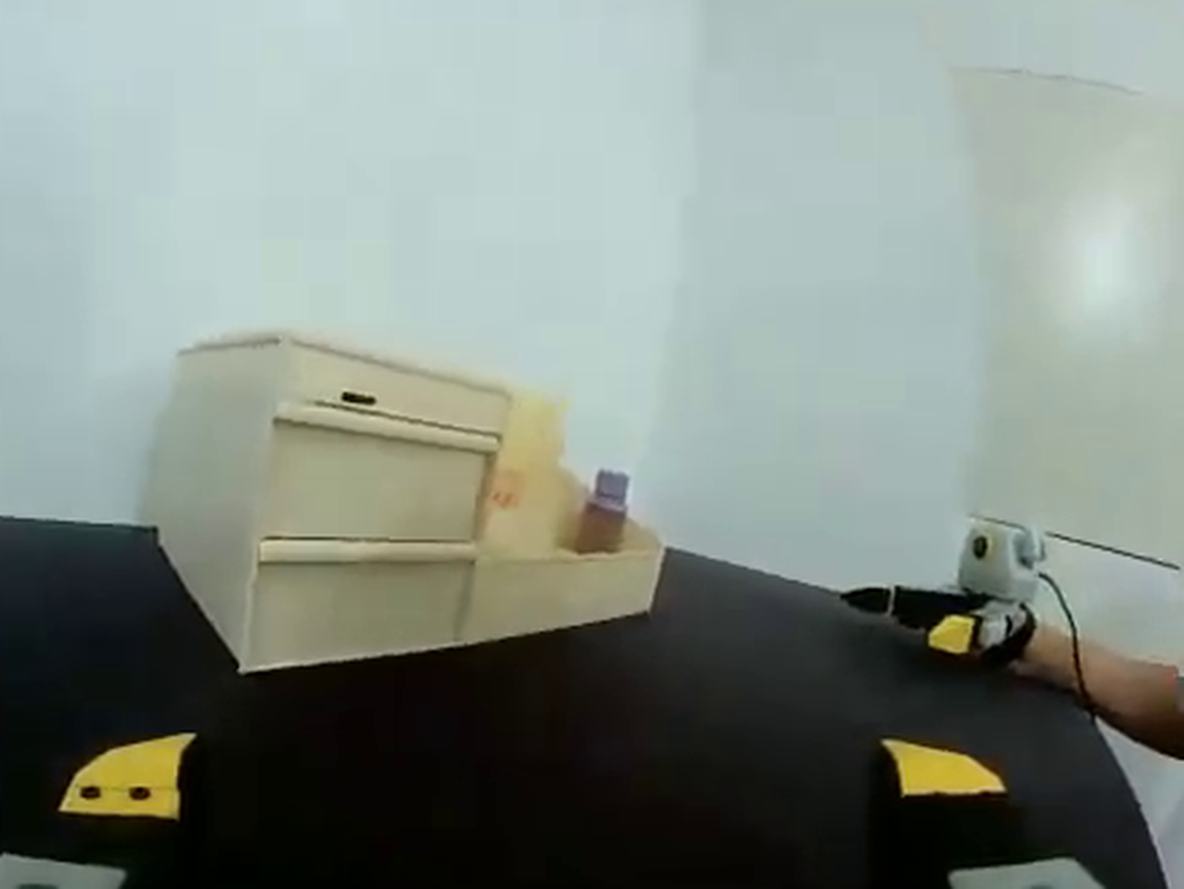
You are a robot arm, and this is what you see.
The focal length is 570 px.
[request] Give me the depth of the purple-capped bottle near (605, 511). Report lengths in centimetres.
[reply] The depth is 45.1 centimetres.
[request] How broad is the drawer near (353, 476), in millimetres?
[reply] It measures about 57 millimetres.
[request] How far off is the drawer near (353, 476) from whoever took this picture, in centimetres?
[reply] It's about 24.4 centimetres away.
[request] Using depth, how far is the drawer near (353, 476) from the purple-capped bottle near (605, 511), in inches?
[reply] It's about 9.9 inches.
